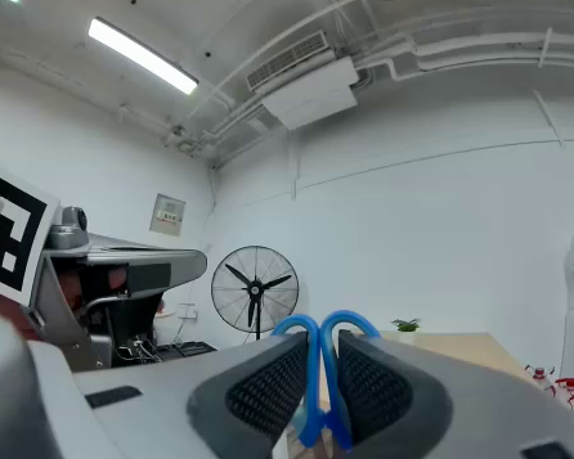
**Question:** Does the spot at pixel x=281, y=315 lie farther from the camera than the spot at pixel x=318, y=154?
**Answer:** nope

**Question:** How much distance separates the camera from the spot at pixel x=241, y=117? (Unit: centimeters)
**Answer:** 226

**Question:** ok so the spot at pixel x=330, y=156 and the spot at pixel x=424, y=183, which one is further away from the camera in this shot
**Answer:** spot at pixel x=330, y=156

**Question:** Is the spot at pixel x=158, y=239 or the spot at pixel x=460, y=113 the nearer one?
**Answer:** spot at pixel x=460, y=113

